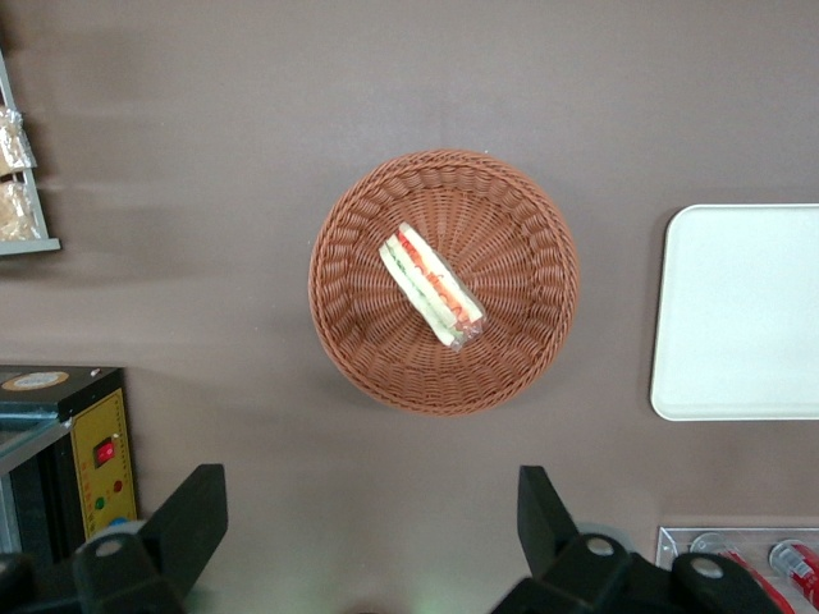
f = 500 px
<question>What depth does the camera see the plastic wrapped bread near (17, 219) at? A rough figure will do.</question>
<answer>0.55 m</answer>
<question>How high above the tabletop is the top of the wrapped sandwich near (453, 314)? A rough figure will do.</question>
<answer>0.13 m</answer>
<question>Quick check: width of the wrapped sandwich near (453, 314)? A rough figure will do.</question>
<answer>0.05 m</answer>
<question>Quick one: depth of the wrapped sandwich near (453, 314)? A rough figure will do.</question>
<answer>0.48 m</answer>
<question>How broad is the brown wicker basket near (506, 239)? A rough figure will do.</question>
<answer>0.29 m</answer>
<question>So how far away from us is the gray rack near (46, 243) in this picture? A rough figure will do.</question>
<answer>0.56 m</answer>
